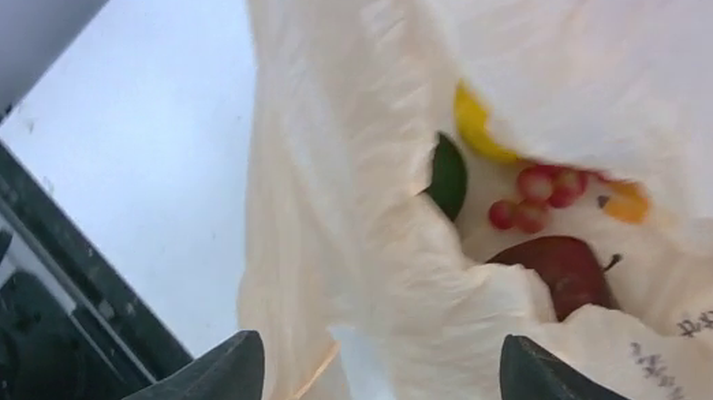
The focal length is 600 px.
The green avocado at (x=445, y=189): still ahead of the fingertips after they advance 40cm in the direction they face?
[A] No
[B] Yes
A
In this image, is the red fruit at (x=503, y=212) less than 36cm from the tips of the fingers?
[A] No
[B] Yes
B
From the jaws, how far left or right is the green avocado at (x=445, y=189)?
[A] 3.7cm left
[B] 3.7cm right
B
